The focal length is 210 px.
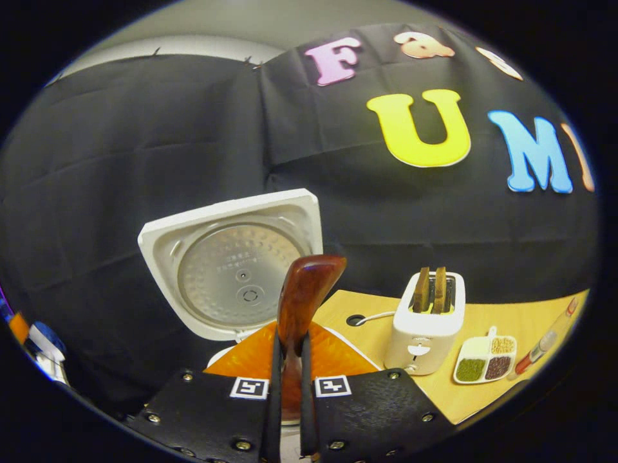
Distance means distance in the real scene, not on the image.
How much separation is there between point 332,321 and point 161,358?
84.7cm

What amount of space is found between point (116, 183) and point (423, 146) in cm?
106.0

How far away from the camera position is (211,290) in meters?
0.246

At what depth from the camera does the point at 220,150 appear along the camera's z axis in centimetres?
76.4

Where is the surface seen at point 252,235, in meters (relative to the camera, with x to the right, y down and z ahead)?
(-0.068, 0.006, 0.243)

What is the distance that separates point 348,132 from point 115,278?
3.666ft

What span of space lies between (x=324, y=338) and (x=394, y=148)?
65.7 centimetres

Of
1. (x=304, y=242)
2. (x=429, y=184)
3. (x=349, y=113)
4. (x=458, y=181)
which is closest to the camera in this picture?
(x=304, y=242)

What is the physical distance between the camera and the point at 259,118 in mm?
864

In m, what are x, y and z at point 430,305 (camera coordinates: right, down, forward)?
(0.223, 0.148, 0.304)

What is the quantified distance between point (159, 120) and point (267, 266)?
820mm

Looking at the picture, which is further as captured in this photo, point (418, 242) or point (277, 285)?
point (418, 242)

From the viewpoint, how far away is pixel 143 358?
521mm

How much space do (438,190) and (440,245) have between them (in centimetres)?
19.8

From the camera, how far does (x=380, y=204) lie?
69.8 cm

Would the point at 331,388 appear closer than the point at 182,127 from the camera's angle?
Yes

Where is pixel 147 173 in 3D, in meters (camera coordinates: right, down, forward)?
(-0.598, -0.258, 0.573)

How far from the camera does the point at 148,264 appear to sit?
7.55 inches

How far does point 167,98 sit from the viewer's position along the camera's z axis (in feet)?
1.736

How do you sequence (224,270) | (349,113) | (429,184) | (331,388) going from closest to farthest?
(331,388) → (224,270) → (429,184) → (349,113)

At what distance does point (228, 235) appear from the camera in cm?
22.9

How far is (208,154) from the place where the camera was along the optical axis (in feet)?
2.396

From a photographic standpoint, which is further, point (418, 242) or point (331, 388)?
point (418, 242)
